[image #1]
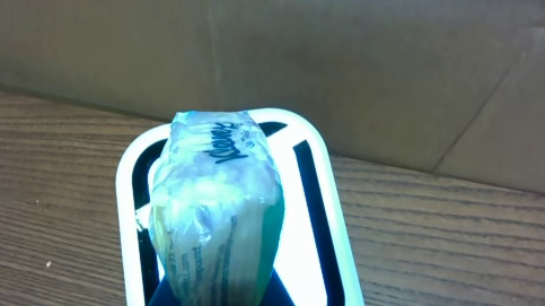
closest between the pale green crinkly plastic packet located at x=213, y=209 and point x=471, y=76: The pale green crinkly plastic packet located at x=213, y=209.
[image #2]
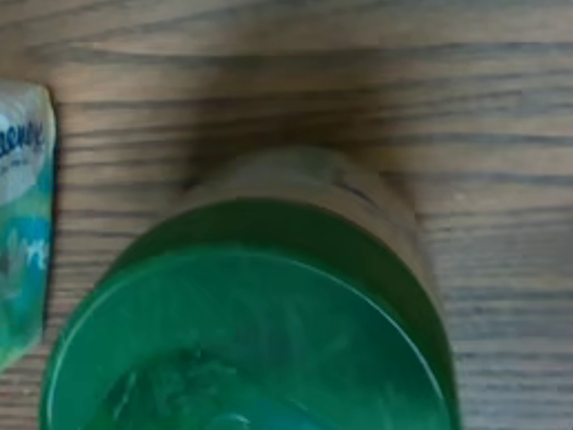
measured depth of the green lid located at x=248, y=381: 0.11m.
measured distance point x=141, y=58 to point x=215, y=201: 0.07m.
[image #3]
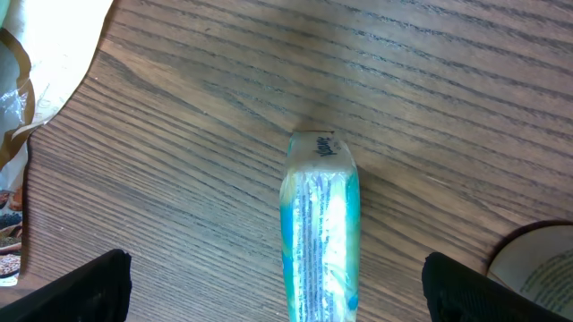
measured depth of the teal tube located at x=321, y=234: 0.10m.
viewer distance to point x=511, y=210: 0.15m.
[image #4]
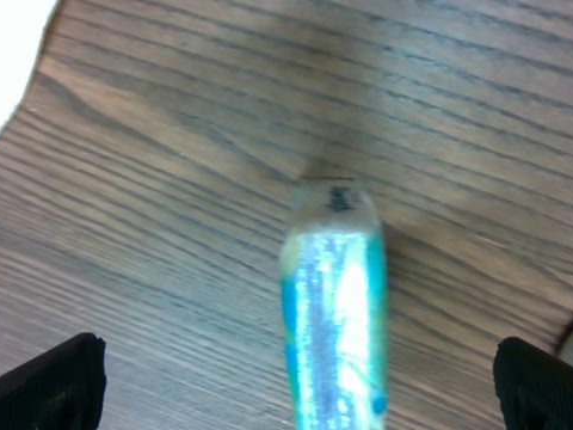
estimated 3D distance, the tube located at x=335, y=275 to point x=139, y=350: 0.12m.
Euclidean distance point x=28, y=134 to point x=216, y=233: 0.08m.
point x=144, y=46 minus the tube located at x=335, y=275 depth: 0.04m.
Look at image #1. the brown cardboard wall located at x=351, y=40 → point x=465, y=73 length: 0.05m.
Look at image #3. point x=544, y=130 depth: 0.14m.
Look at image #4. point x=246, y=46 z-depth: 0.14m.
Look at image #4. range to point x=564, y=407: 0.07m.
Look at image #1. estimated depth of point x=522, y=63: 0.17m.
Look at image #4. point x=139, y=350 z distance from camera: 0.18m.
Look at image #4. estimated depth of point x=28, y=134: 0.15m.
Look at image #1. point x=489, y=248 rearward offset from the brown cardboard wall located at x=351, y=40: 0.05m.
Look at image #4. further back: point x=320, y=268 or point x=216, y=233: Point x=216, y=233.
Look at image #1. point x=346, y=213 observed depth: 0.23m.
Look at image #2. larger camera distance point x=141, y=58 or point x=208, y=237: Point x=141, y=58.
